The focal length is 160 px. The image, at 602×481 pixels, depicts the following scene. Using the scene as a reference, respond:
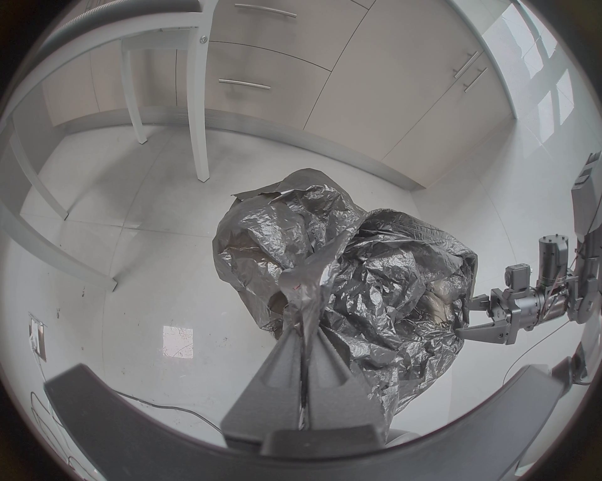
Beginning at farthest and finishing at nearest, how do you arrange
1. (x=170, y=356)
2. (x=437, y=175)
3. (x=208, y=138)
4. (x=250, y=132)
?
(x=437, y=175)
(x=250, y=132)
(x=208, y=138)
(x=170, y=356)

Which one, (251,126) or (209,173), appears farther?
(251,126)

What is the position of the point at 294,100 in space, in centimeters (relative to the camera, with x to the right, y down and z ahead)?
(-2.0, -44.0, 41.5)

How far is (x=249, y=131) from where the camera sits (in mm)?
556

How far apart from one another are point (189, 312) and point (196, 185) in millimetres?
336

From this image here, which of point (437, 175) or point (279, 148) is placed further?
point (437, 175)

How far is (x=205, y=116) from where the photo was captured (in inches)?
18.22

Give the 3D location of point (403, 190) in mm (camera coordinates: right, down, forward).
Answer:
(633, -305, 879)

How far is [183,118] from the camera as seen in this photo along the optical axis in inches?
17.39

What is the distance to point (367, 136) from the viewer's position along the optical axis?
1.749 ft

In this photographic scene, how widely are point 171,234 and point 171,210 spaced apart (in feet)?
0.231

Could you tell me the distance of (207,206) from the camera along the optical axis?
392 mm

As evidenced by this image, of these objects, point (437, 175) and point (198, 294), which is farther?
point (437, 175)

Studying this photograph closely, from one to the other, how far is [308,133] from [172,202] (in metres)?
0.539

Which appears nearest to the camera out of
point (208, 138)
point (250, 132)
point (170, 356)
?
point (170, 356)

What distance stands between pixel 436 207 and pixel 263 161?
0.919 m

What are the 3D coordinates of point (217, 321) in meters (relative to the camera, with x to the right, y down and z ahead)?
(-0.175, 0.172, 0.298)

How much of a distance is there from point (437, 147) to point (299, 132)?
2.028 feet

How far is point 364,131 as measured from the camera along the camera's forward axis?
514 millimetres

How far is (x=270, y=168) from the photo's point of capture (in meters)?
0.529

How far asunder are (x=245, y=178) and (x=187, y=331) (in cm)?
43.8

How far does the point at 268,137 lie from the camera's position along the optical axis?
0.589 meters

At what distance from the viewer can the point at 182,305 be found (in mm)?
282
